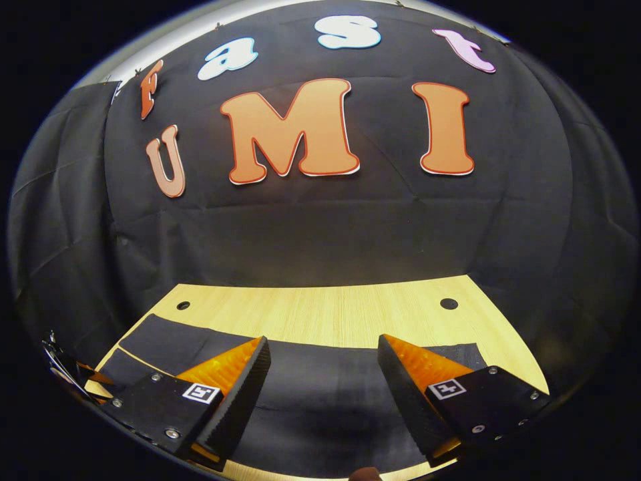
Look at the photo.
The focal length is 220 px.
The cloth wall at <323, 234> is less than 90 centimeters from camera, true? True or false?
true
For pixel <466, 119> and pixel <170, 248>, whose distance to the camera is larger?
pixel <170, 248>
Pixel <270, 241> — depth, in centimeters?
59.0
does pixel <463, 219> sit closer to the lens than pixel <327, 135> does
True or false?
false
